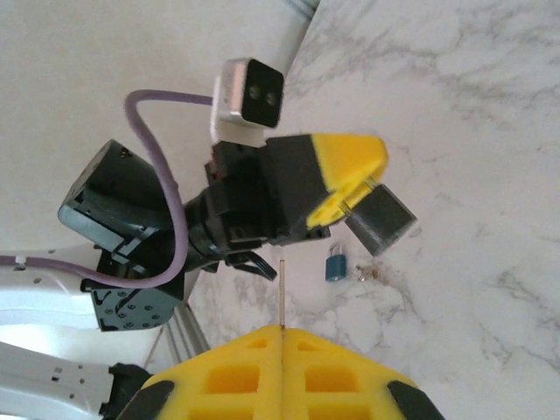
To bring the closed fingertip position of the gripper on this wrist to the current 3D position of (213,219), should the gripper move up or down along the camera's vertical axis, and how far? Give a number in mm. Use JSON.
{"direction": "up", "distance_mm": 32}

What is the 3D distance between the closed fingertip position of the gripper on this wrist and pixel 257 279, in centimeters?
41.8

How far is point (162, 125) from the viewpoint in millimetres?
694

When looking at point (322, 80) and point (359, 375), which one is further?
point (322, 80)

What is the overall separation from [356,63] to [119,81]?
44.0cm

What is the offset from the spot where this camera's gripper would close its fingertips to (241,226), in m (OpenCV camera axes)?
(-0.024, -0.028, 0.121)

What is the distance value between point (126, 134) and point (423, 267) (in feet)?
1.97

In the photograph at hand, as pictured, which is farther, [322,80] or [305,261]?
[322,80]

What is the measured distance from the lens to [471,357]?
23.1cm

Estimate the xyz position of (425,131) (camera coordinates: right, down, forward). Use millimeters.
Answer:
(145, -81, 340)

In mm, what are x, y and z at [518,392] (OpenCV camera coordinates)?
(142, 107, 203)

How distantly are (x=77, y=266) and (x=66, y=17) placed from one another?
21.00 inches

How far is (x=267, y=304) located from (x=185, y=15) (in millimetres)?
584

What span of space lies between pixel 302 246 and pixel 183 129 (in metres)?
0.42

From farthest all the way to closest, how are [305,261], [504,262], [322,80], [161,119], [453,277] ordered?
[161,119] → [322,80] → [305,261] → [453,277] → [504,262]

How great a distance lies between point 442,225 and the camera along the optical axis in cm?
28.7

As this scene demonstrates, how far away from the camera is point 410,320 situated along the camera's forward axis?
27.8 centimetres

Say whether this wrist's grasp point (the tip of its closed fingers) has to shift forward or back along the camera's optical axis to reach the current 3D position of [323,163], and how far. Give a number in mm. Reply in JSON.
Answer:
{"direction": "forward", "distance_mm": 96}

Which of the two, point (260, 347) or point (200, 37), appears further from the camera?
point (200, 37)

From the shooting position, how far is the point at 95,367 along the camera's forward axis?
42.4 centimetres

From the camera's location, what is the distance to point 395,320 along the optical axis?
0.29 m

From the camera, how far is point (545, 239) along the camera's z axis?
0.22m

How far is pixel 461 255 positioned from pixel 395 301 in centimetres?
6.8

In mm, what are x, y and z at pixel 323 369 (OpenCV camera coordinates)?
(9, 33, 71)

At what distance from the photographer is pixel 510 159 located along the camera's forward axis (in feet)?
0.85

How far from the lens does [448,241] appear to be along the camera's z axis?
27.7cm

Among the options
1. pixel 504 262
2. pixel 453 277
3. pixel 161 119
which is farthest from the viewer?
pixel 161 119
